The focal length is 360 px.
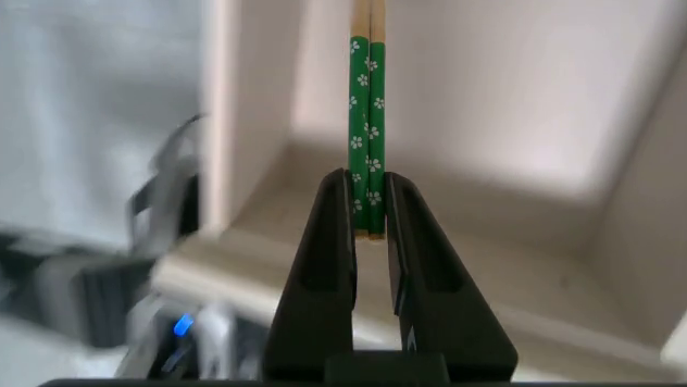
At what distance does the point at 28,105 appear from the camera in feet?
3.177

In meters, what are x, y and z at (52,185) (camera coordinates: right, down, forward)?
(-0.904, -0.025, 1.095)

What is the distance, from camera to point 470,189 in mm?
378

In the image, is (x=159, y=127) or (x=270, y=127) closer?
(x=270, y=127)

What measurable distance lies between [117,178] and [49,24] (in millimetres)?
409

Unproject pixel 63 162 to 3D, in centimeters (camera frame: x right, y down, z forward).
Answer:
(-82.7, -9.1, 104.0)

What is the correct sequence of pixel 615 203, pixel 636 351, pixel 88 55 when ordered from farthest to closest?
pixel 88 55
pixel 615 203
pixel 636 351

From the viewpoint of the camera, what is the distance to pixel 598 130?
0.339 m

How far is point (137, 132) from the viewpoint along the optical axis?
0.914 metres

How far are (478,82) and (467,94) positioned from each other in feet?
0.048

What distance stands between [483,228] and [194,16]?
73.4 centimetres

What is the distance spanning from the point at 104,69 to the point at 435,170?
0.882 metres

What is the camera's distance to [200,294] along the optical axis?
0.863ft

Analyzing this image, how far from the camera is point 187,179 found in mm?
640

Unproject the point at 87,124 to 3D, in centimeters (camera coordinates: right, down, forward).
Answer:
(-68.7, -18.5, 94.6)

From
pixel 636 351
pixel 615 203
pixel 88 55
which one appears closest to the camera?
pixel 636 351

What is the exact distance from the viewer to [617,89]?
0.327 m

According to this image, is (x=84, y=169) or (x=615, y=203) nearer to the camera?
(x=615, y=203)

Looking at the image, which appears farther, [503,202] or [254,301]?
[503,202]

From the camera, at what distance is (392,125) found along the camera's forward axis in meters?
0.376

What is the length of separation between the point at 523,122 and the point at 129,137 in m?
0.941

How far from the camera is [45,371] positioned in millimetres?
1293

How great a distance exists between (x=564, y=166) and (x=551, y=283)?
11.7 cm
